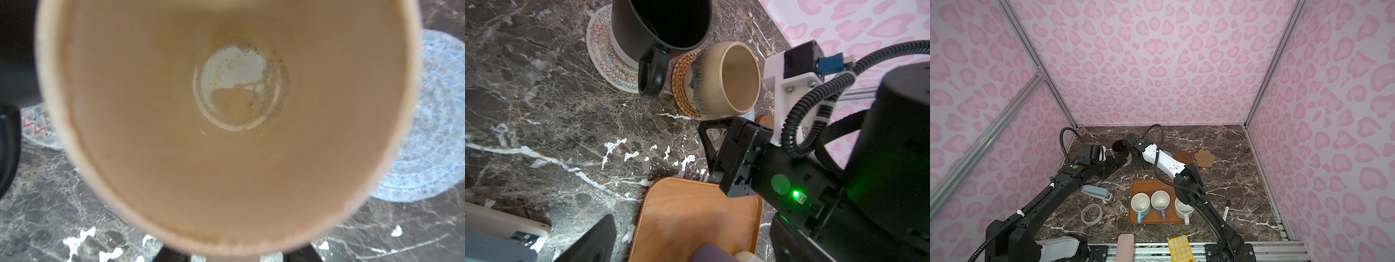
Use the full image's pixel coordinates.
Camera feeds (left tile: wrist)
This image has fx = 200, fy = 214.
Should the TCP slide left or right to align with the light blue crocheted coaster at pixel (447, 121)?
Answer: right
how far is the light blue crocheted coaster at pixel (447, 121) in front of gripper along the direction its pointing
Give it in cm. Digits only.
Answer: 5.1
